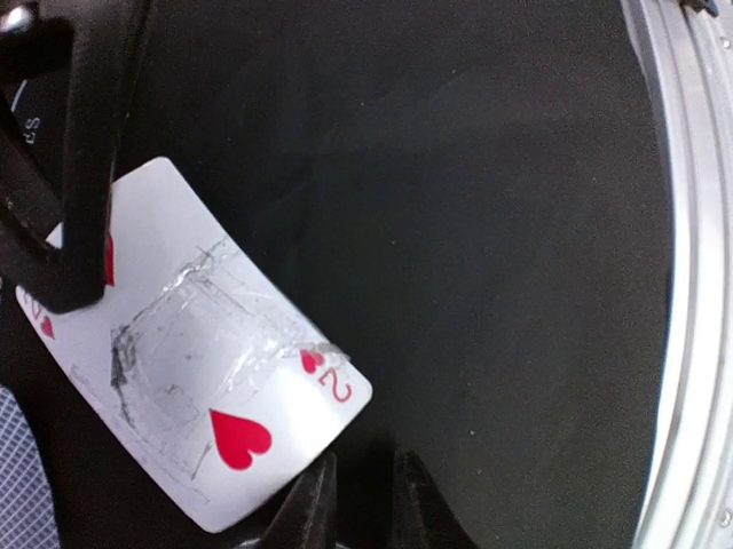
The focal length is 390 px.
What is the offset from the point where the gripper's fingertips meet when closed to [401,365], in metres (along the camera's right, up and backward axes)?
(0.010, 0.026, -0.009)

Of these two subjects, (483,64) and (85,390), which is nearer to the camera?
(85,390)

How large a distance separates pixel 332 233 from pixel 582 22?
146 millimetres

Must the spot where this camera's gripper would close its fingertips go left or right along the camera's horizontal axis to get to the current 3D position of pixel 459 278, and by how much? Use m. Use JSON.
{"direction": "right", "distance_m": 0.027}

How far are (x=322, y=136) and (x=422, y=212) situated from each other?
0.036m

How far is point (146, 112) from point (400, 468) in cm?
12.9

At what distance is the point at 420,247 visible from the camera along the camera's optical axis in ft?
0.351

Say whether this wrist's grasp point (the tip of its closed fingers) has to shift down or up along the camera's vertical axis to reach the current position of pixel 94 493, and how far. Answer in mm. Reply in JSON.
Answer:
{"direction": "down", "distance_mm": 17}

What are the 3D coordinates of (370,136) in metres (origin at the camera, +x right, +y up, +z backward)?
(0.002, 0.039, -0.110)

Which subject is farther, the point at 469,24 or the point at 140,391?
the point at 469,24

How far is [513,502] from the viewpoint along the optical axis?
0.100 m

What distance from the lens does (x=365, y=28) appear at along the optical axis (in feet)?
0.380

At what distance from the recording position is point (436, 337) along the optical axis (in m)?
0.104

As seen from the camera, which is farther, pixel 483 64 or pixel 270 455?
pixel 483 64

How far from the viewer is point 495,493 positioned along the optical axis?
0.100m

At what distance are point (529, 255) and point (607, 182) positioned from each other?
0.046m

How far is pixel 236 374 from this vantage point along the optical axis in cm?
8.3

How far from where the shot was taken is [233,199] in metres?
0.103

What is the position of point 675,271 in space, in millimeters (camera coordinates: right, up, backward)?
(120, -1, -117)

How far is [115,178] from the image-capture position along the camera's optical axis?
0.100 meters

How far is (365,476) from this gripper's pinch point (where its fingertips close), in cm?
0.6

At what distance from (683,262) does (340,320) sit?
13.4 centimetres

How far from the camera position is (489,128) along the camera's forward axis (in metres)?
0.115

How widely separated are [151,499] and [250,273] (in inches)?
2.94

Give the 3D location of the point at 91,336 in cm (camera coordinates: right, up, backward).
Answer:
(-6.7, -1.6, -7.9)
